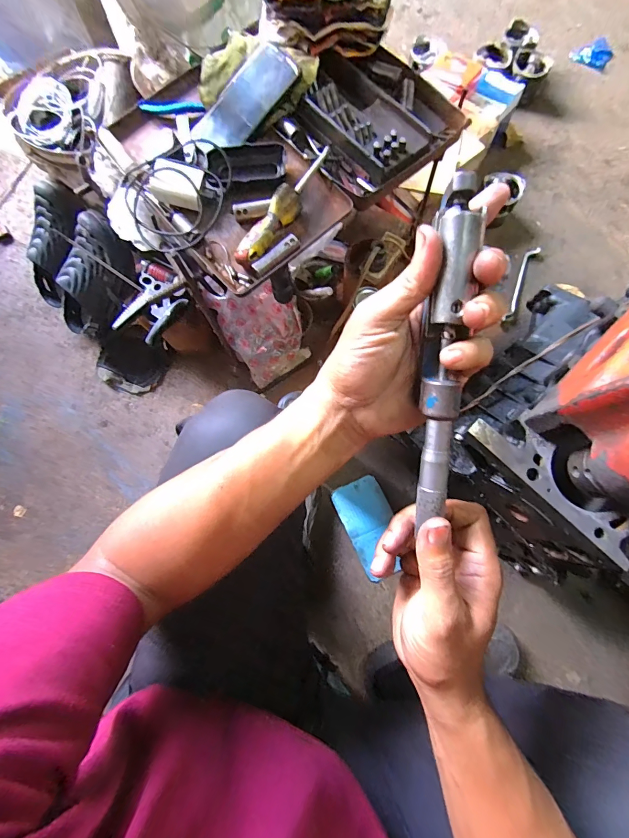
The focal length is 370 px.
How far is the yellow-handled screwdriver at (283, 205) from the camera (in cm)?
48.4
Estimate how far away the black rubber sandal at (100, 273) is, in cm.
73.4
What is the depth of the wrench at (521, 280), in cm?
86.4
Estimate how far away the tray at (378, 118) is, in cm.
51.9
